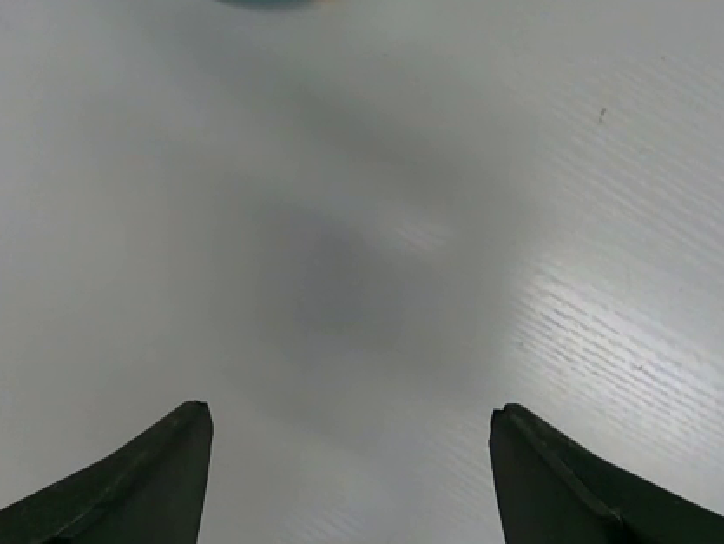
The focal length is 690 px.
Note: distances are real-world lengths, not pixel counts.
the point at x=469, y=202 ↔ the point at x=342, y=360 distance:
86 mm
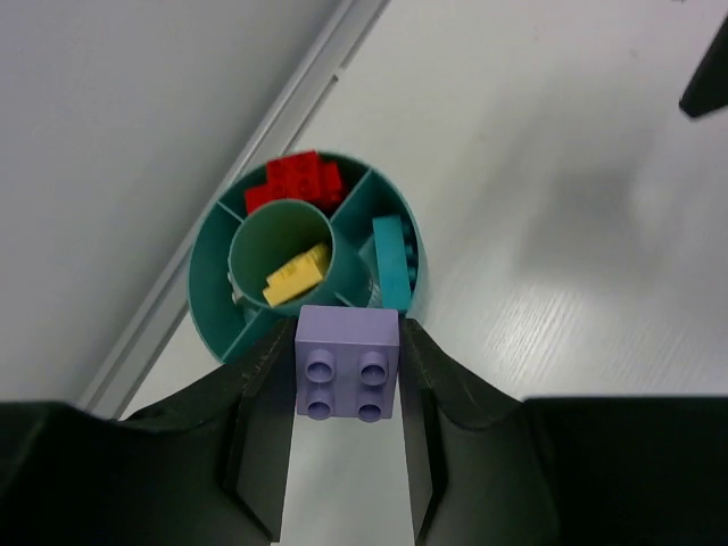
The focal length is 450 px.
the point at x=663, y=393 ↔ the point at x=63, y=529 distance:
337 mm
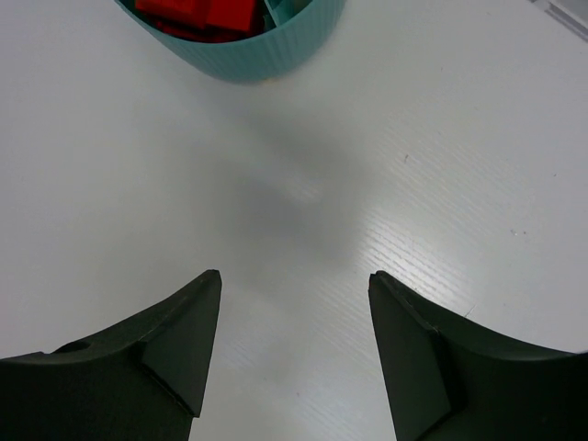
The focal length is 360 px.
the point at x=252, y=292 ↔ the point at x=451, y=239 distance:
164 mm
